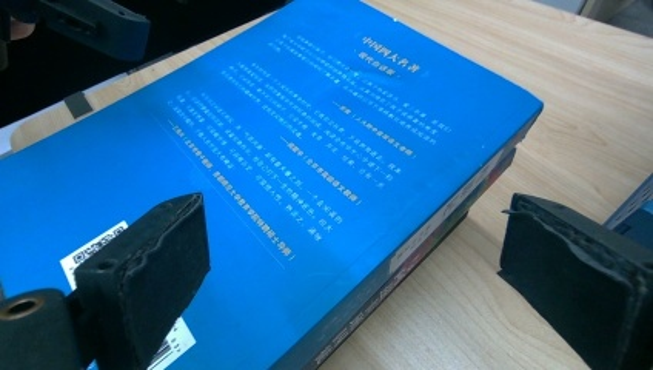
Question: What distance separates point (341, 270) from the camera in inches? Return JSON.
Answer: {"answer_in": 5.3}

Question: What's the depth of point (598, 184) in this frame in inches? Return JSON.
Answer: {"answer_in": 10.0}

Question: What's the depth to point (128, 161) in inches? Return JSON.
Answer: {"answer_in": 6.8}

Question: Point (612, 94) vs point (128, 145), which is nearer the lens? Return JSON.
Answer: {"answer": "point (128, 145)"}

Question: camera to point (436, 270) distance pls
(in inches) Return JSON.
Answer: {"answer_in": 8.8}

Question: Let me know the depth of point (615, 23). (in inches) Return JSON.
Answer: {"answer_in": 56.0}

